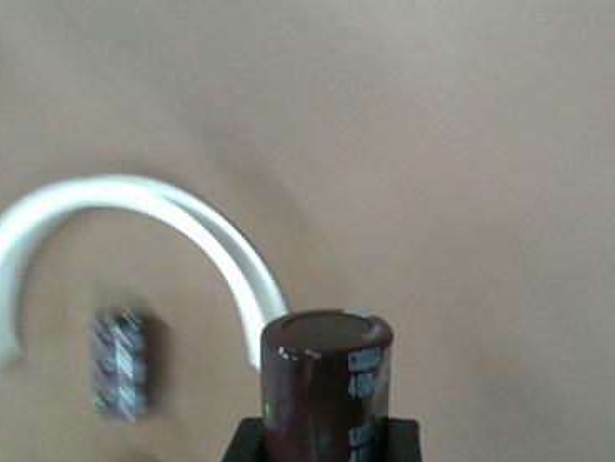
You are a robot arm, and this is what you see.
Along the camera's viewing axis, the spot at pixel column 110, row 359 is 32 centimeters out.
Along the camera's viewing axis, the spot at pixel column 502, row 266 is 28 centimeters out.
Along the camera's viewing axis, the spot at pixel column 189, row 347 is 33 centimeters out.
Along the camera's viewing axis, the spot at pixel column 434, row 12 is 27 centimeters out.
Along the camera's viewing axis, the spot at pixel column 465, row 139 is 27 centimeters out.
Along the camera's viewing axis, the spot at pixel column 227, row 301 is 32 centimeters out.
